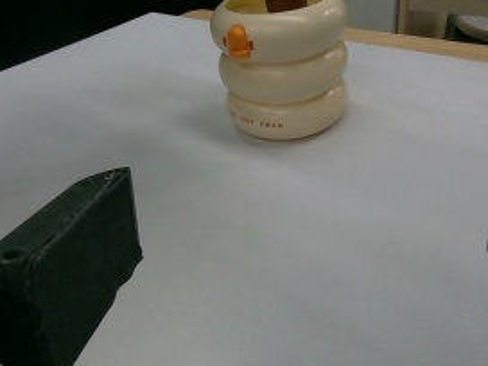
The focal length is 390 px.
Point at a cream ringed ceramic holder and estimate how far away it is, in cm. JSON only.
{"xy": [284, 60], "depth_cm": 27.0}
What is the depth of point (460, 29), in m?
1.84
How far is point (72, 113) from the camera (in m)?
0.39
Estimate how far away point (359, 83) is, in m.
0.38
